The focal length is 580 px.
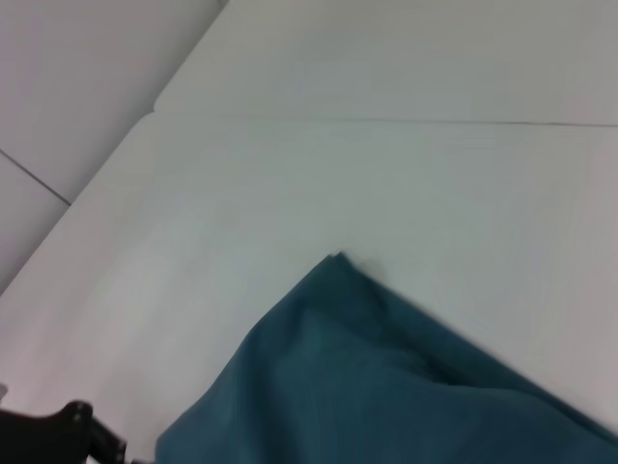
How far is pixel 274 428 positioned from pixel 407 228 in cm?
17.3

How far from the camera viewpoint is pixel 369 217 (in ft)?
1.540

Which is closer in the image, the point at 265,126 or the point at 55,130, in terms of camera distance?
the point at 265,126

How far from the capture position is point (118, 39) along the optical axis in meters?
0.811

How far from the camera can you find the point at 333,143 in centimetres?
55.2

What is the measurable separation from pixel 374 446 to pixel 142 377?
0.256 metres

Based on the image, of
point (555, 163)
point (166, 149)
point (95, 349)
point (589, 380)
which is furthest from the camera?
point (166, 149)

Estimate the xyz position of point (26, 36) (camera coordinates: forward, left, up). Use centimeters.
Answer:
(72.8, 35.5, 24.3)

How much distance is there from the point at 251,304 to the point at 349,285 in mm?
96

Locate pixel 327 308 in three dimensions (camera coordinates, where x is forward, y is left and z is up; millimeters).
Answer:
(425, -10, -55)

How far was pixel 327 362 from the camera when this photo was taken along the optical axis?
0.381 metres

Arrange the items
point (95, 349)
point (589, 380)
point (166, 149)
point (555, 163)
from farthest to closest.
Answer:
point (166, 149)
point (95, 349)
point (555, 163)
point (589, 380)

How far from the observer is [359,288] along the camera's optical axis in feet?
1.408

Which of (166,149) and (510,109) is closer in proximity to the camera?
(510,109)

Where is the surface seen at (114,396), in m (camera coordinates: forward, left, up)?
(0.514, 0.174, -0.142)

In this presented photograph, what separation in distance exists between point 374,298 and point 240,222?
0.626 feet

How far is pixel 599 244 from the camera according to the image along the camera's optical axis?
0.352 m

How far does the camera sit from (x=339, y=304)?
0.425 metres

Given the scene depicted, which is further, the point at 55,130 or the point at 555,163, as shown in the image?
the point at 55,130

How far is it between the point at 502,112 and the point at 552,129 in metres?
0.047

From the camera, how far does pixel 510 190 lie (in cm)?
41.1

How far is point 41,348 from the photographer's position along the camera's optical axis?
62.3 centimetres

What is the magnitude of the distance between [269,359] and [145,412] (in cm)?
14.4
